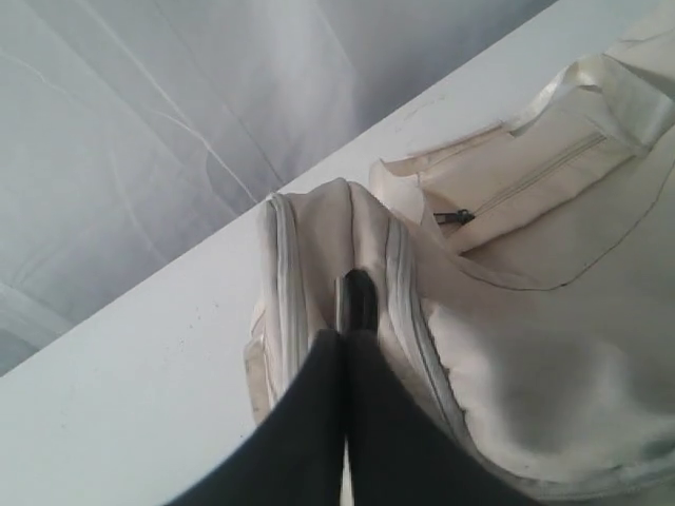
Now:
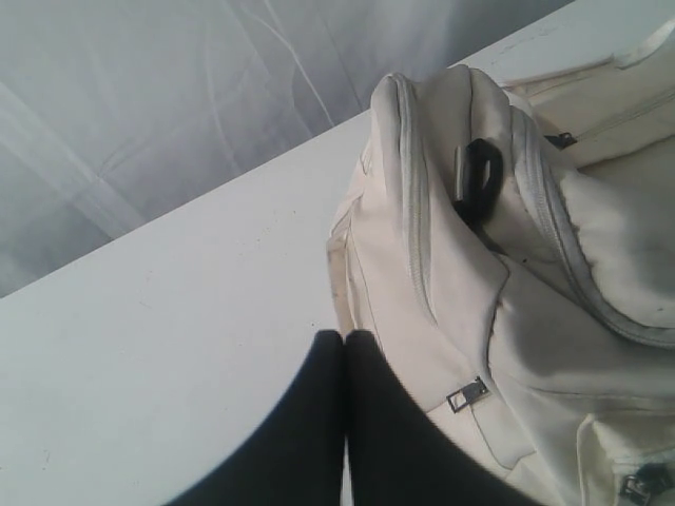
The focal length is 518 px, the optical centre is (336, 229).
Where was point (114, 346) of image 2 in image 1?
[37, 482]
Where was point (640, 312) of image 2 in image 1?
[511, 468]
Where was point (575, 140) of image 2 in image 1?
[473, 216]
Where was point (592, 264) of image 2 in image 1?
[464, 410]
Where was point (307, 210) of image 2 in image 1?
[230, 303]
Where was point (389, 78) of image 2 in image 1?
[269, 203]
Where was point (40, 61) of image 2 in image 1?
out of view
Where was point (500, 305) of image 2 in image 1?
hidden
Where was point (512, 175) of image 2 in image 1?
[386, 310]
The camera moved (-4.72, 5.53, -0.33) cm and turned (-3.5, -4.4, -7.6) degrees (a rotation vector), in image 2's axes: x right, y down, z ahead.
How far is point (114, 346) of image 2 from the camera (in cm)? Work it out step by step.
Same point in image 1: (37, 482)
Lens distortion: small
With the camera's turn undone = (37, 482) rotated by (3.5, 4.4, 7.6) degrees = (68, 399)
Parallax in y = 399 - 346 = 53 px
Pixels from centre = 399 - 229 = 170 px
Depth = (focal length · move down - pixels from centre · move ahead) / parallax = (518 · 5.53 - 170 · (-0.33)) / 53 = (2864.54 - (-56.1)) / 53 = 2920.64 / 53 = 55.1 cm
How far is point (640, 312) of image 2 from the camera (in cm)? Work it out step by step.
Same point in image 1: (511, 468)
Lens distortion: small
With the camera's turn undone = (511, 468) rotated by (3.5, 4.4, 7.6) degrees = (519, 460)
Parallax in y = 460 - 312 = 148 px
Pixels from centre = 460 - 229 = 231 px
Depth = (focal length · move down - pixels from centre · move ahead) / parallax = (518 · 5.53 - 231 · (-0.33)) / 148 = (2864.54 - (-76.23)) / 148 = 2940.77 / 148 = 19.9 cm
